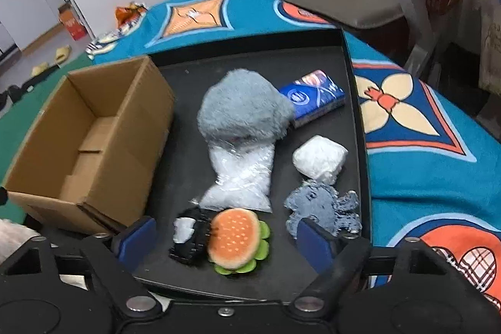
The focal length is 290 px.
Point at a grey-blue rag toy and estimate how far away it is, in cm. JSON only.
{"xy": [322, 206], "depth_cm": 24.4}
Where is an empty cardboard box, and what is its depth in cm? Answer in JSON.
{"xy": [91, 144], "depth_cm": 38.7}
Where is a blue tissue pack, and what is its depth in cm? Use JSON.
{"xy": [314, 96], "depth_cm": 30.8}
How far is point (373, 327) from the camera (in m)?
0.044
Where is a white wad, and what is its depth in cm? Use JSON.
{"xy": [320, 158], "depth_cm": 25.9}
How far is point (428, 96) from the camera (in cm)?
28.8
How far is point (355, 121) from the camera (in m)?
0.299
